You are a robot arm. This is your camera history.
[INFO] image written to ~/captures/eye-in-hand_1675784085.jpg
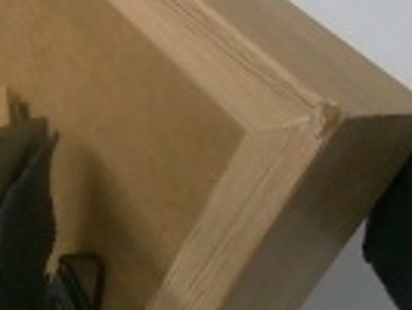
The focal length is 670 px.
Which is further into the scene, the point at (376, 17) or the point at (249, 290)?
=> The point at (376, 17).
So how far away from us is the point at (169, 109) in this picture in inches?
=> Around 3.5 inches.
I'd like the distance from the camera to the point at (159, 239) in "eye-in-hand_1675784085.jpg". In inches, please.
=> Around 3.6 inches.
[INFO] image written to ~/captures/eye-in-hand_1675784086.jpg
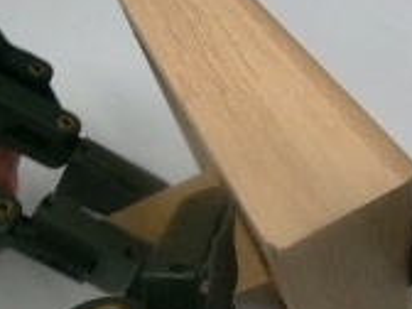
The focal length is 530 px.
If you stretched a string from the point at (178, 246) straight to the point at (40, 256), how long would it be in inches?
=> Around 3.6 inches.
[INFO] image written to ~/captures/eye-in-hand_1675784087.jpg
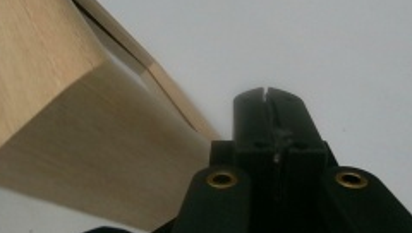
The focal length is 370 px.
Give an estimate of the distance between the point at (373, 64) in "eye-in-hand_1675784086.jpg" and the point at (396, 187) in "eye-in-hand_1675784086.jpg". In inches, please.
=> Around 9.4 inches.
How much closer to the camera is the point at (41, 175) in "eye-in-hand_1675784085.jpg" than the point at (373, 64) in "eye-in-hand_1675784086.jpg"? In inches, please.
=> 8.3 inches.
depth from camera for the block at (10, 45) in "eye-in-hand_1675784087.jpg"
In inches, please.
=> Around 2.7 inches.
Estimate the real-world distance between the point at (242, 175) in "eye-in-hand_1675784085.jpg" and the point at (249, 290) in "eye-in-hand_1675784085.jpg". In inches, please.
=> Around 0.6 inches.
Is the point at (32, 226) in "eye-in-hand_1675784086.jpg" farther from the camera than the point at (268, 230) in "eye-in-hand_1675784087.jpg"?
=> Yes.
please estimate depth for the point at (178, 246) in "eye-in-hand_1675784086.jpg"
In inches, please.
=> Around 3.2 inches.
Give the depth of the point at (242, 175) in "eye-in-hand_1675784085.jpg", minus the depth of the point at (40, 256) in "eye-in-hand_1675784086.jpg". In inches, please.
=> -3.4 inches.
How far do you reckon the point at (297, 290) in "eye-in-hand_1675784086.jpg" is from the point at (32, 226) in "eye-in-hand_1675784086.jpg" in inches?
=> Around 3.7 inches.
